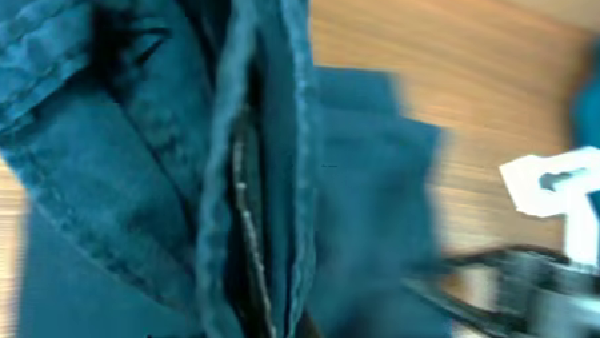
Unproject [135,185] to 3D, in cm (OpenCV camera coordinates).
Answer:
(-8.3, 0.8, 21.2)

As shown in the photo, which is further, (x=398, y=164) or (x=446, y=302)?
(x=398, y=164)

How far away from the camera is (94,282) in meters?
0.23

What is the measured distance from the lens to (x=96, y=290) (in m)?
0.23

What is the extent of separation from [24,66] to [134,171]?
69 mm

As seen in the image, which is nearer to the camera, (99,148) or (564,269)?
(99,148)

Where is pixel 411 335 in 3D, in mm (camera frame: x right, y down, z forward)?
(80, 121, 318)

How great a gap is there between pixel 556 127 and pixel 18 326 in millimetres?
512

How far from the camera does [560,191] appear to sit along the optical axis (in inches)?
11.30

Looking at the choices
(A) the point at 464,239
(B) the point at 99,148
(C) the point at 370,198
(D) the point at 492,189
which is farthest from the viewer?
(D) the point at 492,189

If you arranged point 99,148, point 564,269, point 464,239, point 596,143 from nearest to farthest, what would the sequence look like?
point 99,148 < point 564,269 < point 464,239 < point 596,143

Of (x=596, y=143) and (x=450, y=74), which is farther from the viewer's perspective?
(x=596, y=143)

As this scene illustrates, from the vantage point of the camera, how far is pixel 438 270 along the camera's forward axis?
13.47 inches

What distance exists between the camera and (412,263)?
1.107 ft

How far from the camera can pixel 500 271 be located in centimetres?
29.1

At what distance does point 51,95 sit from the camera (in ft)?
0.65

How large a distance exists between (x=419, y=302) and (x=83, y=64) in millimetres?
275

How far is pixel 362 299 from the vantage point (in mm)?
310

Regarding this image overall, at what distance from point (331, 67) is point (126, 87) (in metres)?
0.19

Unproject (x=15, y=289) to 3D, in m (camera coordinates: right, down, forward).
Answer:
(-0.152, 0.064, 0.218)

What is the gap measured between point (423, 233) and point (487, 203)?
0.281ft

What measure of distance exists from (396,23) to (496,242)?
8.56 inches

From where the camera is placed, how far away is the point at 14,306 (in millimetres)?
216
